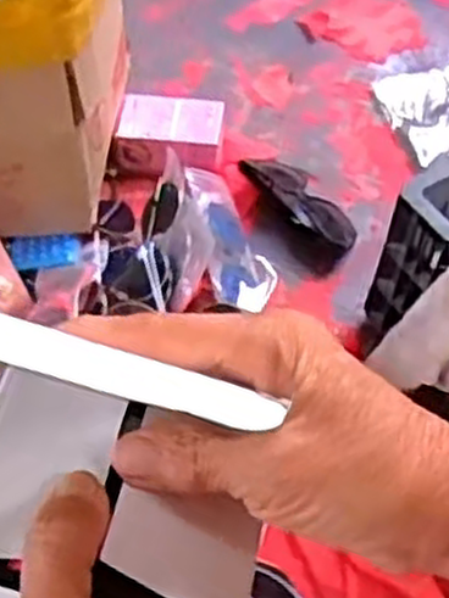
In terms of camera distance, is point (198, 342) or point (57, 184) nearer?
point (198, 342)

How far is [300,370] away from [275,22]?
916 mm

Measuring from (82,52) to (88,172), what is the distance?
0.387 feet

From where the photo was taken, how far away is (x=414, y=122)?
40.35 inches

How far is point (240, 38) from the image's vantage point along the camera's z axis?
1.111 meters

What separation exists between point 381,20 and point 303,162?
24.5 cm

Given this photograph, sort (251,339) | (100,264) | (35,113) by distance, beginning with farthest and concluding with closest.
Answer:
(100,264), (35,113), (251,339)

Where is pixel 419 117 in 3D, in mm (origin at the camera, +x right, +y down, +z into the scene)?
(210, -195, 1030)

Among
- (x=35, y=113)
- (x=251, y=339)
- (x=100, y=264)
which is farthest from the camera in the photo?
(x=100, y=264)

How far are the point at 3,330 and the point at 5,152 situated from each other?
2.002ft

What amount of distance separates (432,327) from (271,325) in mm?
491

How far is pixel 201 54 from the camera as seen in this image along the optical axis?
110.3 cm

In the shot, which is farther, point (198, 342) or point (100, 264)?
point (100, 264)

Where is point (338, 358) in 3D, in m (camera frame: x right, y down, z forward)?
(0.033, 0.018, 0.274)

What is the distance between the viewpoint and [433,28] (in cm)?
112.5

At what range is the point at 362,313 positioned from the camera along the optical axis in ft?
2.937

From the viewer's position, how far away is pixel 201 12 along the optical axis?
1123 mm

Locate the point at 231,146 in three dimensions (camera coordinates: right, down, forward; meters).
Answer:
(0.006, -0.159, 0.990)

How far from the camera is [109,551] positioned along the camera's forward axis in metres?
0.270

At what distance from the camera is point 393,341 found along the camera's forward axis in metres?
0.824

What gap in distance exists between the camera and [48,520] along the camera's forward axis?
0.259m

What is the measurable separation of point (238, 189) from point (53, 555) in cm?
72.8
